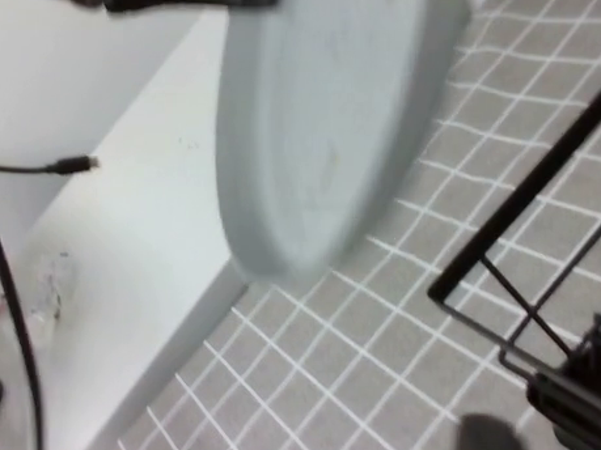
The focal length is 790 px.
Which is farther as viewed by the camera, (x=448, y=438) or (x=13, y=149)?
(x=13, y=149)

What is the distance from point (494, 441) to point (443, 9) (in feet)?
0.46

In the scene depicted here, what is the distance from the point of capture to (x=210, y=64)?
1.07 metres

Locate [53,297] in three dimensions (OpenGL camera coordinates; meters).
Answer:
(-0.292, -0.086, -0.926)

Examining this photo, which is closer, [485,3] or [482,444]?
[482,444]

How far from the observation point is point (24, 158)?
3.767 feet

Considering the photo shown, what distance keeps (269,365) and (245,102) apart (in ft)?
1.02

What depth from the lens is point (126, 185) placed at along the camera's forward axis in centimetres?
101.1

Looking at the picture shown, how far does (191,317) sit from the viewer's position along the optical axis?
2.392ft

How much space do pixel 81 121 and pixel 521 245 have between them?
0.80 metres

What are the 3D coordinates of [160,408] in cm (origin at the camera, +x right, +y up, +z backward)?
(-12.3, -16.2, -69.0)

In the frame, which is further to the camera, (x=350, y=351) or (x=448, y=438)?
(x=350, y=351)

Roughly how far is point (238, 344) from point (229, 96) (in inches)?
13.51

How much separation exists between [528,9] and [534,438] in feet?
1.36

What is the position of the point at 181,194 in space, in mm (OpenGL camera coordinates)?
(-134, 35, -889)

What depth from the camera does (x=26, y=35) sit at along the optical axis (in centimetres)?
109.1

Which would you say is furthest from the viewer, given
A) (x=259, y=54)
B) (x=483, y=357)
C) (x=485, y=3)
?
(x=485, y=3)

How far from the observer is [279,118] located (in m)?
0.35

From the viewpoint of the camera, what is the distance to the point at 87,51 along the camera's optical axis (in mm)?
1137

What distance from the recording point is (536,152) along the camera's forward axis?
1.955ft

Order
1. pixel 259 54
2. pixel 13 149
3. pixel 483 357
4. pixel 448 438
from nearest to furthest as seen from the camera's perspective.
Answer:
pixel 448 438 < pixel 259 54 < pixel 483 357 < pixel 13 149

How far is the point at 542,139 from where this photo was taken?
600 mm

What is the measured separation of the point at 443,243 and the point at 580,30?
0.688 feet
